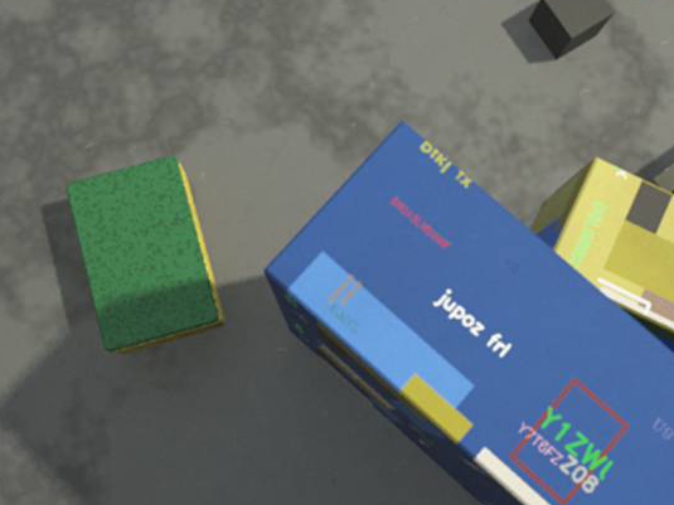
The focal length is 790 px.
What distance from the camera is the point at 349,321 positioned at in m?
0.205

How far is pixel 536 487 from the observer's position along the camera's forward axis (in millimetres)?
199

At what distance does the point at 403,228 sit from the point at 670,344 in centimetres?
9.6

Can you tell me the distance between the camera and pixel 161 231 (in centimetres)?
38.3

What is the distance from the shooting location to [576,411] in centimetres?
20.2

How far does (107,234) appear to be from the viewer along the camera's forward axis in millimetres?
382

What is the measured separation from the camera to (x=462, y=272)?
20.8 centimetres

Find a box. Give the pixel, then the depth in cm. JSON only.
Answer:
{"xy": [544, 387], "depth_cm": 20.3}

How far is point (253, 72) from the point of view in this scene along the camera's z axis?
0.431m

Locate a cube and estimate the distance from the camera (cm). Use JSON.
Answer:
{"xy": [571, 15], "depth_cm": 41.2}

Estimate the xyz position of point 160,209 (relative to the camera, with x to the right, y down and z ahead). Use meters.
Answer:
(-0.086, -0.021, 0.385)

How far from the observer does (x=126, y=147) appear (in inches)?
16.62

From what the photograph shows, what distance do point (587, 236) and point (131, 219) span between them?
0.758ft

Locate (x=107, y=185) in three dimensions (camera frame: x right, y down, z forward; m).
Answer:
(-0.112, -0.033, 0.387)

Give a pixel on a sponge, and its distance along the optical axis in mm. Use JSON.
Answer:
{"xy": [144, 256], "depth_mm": 381}
